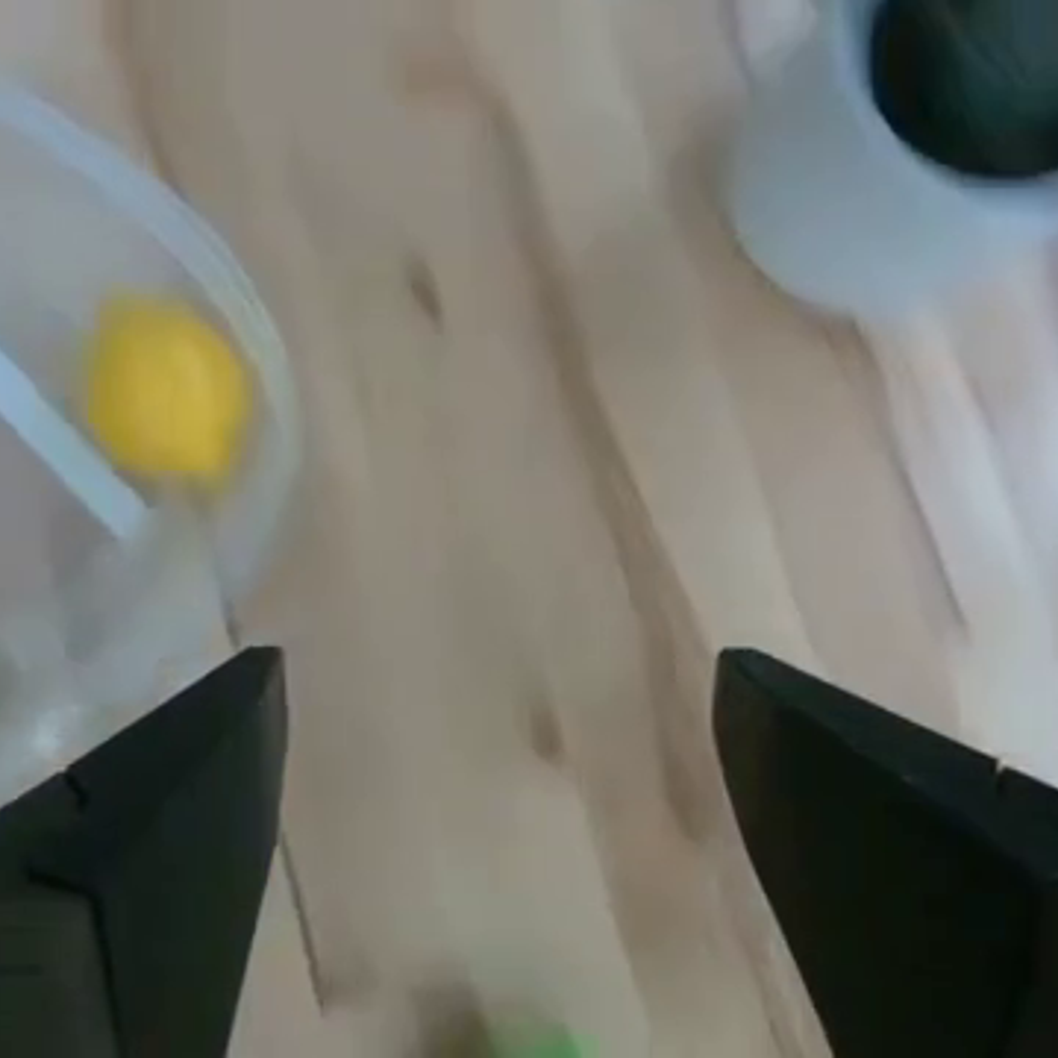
Prompt: Does the width of the yellow lemon at (168, 386) fall short of 4 inches?
1) No
2) Yes
Response: 2)

Prompt: which way would the yellow lemon at (168, 386) have to go, left or right, to be in the middle of the frame horizontally?
1) right
2) left
Response: 1)

